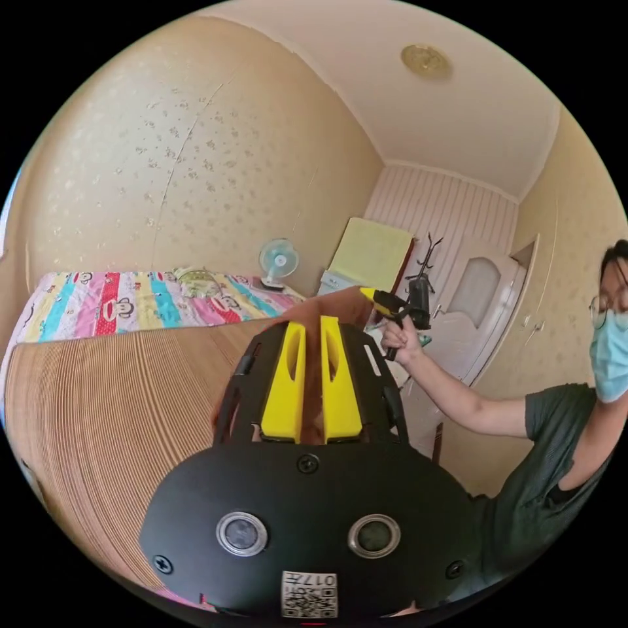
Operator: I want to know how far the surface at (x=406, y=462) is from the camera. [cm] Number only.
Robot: 4.5
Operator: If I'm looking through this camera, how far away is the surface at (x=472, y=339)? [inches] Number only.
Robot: 94.4
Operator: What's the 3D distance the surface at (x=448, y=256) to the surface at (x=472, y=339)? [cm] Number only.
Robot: 142.5
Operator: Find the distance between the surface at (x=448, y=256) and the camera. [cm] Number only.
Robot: 243.6
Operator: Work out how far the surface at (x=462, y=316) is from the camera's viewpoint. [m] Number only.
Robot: 2.462
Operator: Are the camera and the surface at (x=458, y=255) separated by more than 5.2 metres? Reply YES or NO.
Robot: NO.
